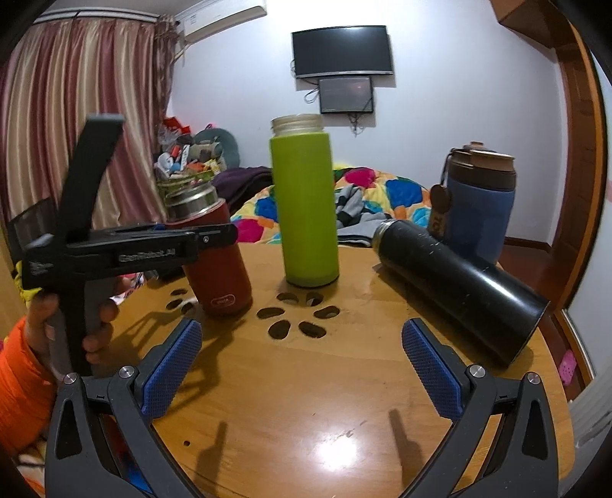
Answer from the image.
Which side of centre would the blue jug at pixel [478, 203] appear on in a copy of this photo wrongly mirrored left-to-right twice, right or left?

Right.

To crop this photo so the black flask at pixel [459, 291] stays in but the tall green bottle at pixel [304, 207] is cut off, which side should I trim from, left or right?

Left.

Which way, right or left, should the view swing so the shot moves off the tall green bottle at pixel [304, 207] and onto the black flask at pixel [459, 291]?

Right.

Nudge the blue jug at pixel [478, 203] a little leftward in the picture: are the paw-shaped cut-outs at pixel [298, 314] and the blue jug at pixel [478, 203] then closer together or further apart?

Closer together.

